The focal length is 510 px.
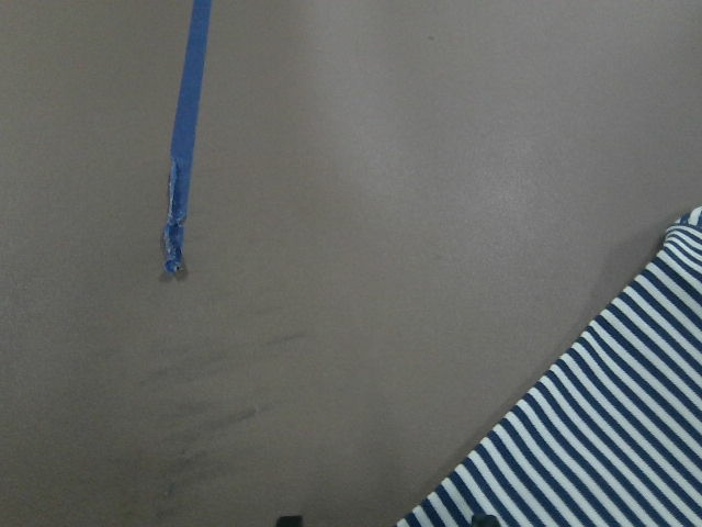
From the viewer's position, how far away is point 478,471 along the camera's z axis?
162 millimetres

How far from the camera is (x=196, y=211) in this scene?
20.8cm

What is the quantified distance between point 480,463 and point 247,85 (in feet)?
0.639

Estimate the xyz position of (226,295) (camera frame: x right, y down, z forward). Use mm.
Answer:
(-47, 11, 190)

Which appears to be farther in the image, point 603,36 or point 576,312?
point 603,36

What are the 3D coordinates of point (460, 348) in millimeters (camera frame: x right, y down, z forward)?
(39, 30, 185)

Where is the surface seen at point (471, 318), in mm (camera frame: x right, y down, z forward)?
(45, 20, 191)

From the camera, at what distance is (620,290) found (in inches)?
7.93

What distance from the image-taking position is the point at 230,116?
235mm

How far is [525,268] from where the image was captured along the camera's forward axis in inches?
8.02

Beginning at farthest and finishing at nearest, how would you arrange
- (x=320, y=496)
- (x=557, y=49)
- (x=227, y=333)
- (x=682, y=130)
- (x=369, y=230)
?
(x=557, y=49) → (x=682, y=130) → (x=369, y=230) → (x=227, y=333) → (x=320, y=496)

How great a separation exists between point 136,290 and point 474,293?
0.127 meters

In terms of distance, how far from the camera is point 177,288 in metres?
0.191

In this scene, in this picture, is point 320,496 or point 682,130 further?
point 682,130

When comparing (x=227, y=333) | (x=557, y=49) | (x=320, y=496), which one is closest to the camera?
(x=320, y=496)

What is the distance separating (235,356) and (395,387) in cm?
5.7

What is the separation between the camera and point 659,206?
0.223m

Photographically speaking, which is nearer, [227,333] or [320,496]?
[320,496]

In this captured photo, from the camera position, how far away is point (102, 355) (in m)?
0.177

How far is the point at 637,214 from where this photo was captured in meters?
0.220

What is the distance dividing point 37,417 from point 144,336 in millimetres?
41

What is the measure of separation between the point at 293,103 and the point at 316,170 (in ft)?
0.137

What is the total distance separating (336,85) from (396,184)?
66 millimetres
